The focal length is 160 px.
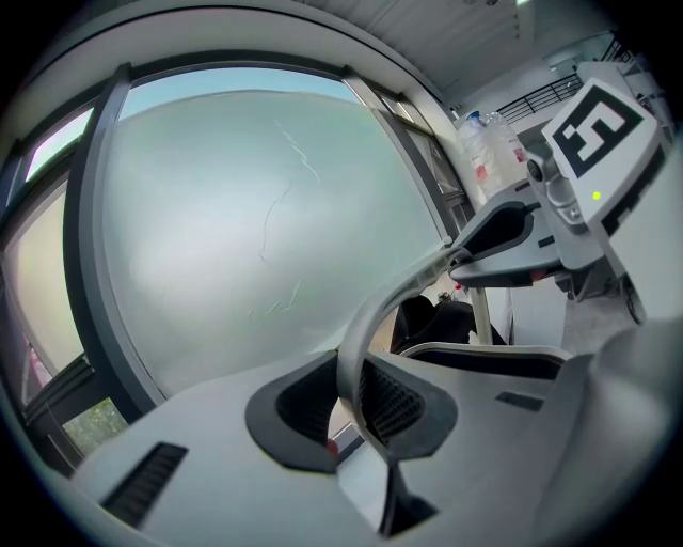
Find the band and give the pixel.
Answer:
(369, 316)

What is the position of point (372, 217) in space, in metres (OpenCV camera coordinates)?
(0.143, -0.252, 0.717)

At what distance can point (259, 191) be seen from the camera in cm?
47.4

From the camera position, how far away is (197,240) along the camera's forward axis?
0.362 metres

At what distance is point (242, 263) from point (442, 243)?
120.9 centimetres

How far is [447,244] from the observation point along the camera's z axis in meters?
1.047

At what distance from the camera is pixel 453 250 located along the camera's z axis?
0.424 ft

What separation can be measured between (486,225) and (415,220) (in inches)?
35.13

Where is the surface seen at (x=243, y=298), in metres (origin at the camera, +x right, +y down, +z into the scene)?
(-0.274, 0.075, 0.406)

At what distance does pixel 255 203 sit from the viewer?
462 millimetres

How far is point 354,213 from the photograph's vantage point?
0.665m

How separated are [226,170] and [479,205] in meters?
2.234

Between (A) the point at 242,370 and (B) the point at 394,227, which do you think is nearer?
(A) the point at 242,370

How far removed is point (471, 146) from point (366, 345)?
88.7cm

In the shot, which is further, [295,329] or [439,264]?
[295,329]

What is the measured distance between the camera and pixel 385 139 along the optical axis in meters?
0.950

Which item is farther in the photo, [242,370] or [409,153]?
[409,153]

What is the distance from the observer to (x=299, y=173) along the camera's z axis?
559mm
